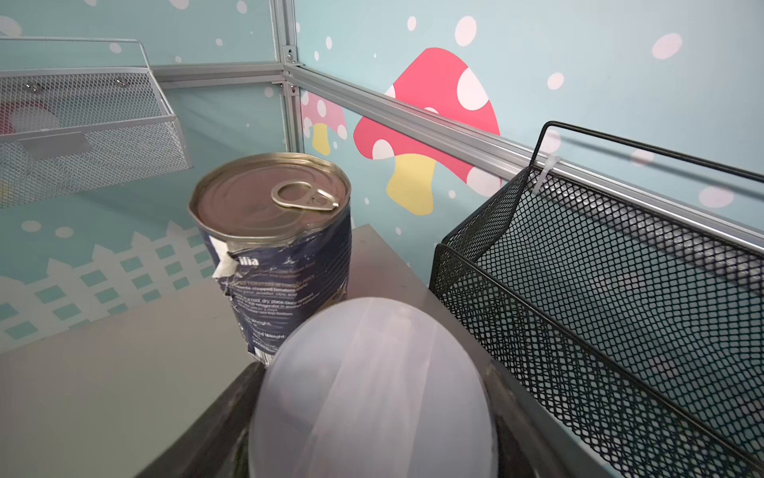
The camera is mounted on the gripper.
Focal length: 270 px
**Question:** Where in the image do you see any lid, and how far from the camera (in cm)?
**Answer:** (372,393), 8.3 centimeters

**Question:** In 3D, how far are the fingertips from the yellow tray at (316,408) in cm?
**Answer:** I can't see the yellow tray here.

